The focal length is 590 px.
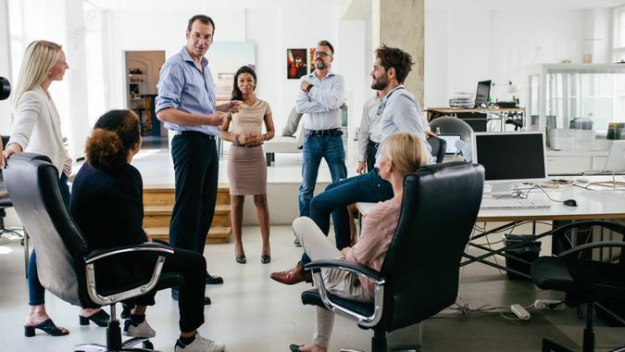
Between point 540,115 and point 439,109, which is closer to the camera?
point 540,115

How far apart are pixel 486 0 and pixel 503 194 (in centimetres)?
973

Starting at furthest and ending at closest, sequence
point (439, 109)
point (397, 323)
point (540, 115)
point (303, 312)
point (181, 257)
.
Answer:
point (439, 109) → point (540, 115) → point (303, 312) → point (181, 257) → point (397, 323)

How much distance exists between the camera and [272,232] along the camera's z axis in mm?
5766

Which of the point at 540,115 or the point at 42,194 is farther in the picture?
the point at 540,115

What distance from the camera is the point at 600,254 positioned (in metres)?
3.74

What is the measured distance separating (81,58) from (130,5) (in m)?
2.16

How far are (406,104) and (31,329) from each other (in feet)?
7.87

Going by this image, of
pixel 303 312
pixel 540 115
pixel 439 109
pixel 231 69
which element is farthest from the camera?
pixel 231 69

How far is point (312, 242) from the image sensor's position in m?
2.55

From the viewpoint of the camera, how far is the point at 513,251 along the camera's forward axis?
13.8ft

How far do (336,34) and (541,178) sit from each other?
9.69 m

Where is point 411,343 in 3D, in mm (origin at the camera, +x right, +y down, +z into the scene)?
(487, 821, 2885)

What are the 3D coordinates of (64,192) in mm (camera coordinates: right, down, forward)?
(-1345, 88, 3182)

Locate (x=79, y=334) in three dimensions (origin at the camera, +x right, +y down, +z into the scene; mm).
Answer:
(-1263, 860, 3178)

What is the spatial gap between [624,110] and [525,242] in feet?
14.3

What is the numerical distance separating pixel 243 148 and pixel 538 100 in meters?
3.80

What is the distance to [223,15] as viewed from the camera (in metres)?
12.7

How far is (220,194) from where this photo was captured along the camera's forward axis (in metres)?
5.98

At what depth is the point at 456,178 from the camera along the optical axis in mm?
2078

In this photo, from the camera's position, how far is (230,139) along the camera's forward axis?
4508 millimetres

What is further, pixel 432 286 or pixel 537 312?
pixel 537 312

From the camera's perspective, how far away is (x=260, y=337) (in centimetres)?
313
